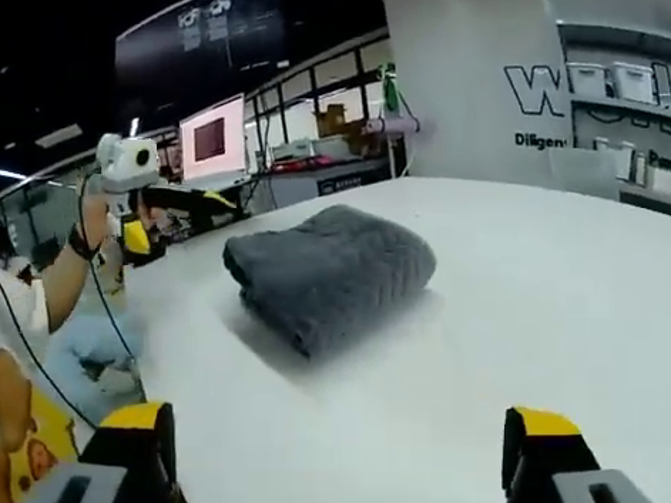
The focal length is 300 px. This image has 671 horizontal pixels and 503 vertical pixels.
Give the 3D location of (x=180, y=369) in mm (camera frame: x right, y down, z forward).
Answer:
(-160, 119, 261)

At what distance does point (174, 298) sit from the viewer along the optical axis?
427 millimetres

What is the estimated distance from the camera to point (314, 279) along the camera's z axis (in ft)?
0.889

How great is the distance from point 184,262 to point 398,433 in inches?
22.23

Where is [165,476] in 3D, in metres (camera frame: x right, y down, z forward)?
(-0.053, 0.068, 0.061)

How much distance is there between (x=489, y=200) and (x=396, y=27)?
9.121 feet

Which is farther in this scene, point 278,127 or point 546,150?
point 278,127

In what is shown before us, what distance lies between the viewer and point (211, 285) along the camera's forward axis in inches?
17.91

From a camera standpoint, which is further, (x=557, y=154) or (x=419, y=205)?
(x=557, y=154)

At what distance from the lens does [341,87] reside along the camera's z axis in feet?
13.133

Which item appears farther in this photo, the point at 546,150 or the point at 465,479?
the point at 546,150

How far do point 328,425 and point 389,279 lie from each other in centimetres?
15.3

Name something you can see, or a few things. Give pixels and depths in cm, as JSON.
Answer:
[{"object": "towel", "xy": [328, 274], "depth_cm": 27.6}]

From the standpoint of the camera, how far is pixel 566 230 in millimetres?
478

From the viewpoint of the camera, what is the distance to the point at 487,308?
11.50 inches

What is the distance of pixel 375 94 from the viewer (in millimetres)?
3651

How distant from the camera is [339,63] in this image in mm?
3855

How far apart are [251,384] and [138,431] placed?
17.7 centimetres
